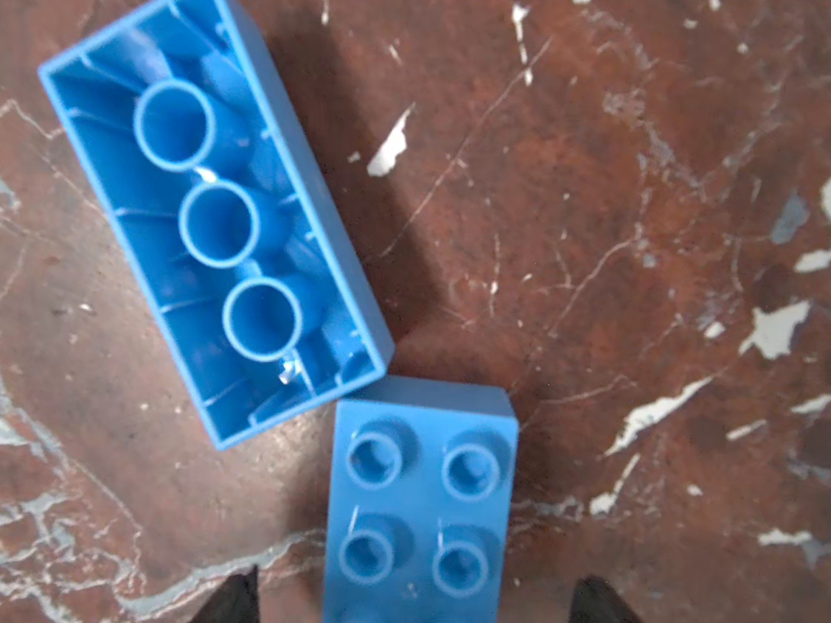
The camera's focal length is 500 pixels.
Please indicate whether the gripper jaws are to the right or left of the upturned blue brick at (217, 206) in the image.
Right
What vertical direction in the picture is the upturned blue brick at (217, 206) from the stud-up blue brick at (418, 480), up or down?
Up
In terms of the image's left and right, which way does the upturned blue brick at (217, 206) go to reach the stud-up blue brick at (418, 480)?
Right
